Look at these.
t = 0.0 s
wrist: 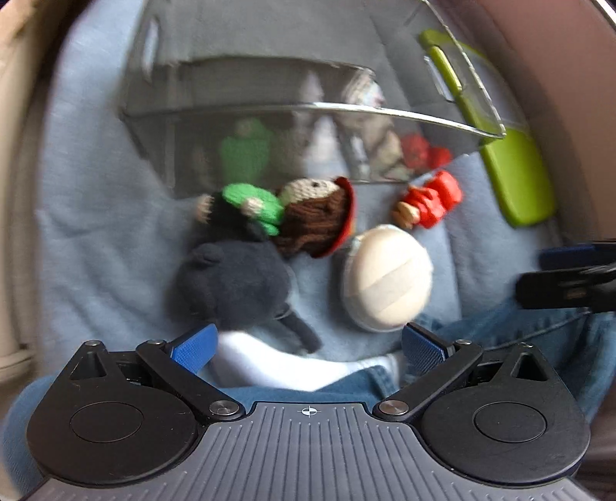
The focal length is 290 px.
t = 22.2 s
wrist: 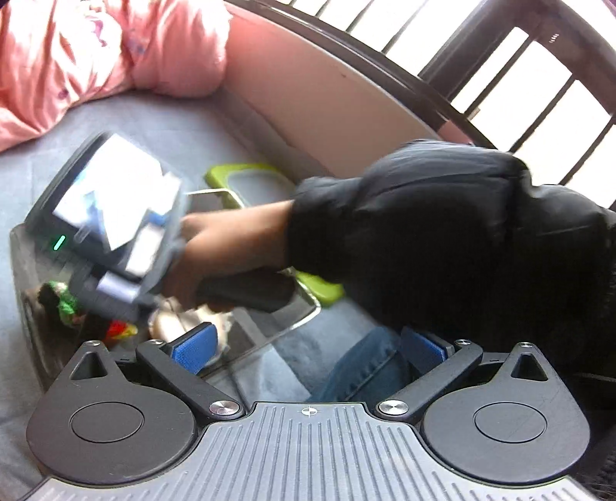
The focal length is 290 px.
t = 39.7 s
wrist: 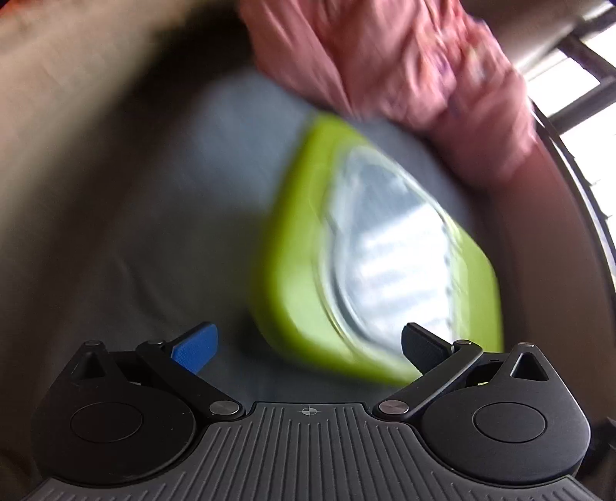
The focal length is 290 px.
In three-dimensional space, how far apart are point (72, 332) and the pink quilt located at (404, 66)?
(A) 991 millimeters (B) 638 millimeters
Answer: (B) 638 millimeters
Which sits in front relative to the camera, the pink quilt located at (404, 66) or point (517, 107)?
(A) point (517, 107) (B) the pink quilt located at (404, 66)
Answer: (B) the pink quilt located at (404, 66)
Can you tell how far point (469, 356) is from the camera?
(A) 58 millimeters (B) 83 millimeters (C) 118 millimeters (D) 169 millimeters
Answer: (B) 83 millimeters
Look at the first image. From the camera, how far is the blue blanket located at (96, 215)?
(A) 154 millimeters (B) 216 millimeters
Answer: (B) 216 millimeters
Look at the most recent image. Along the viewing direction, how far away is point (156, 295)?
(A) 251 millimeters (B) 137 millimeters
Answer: (A) 251 millimeters
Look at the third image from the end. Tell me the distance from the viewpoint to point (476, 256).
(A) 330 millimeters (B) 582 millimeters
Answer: (A) 330 millimeters
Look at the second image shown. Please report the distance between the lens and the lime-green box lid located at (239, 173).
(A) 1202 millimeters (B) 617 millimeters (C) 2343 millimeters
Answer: (B) 617 millimeters
